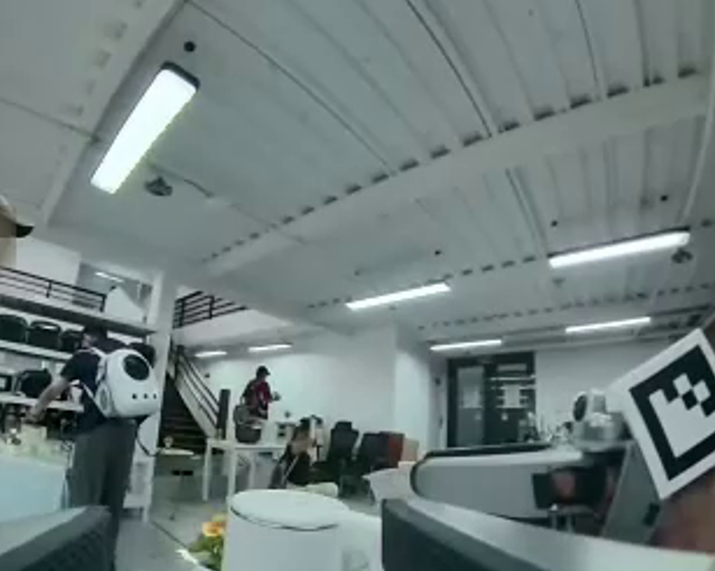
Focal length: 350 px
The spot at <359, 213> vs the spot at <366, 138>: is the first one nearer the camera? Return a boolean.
false
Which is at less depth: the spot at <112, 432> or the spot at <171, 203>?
the spot at <112, 432>
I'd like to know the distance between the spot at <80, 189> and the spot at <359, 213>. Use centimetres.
roughly 236 cm
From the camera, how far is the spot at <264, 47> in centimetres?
roughly 163 cm
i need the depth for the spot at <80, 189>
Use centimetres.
roughly 238 cm
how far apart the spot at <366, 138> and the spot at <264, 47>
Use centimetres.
roughly 88 cm
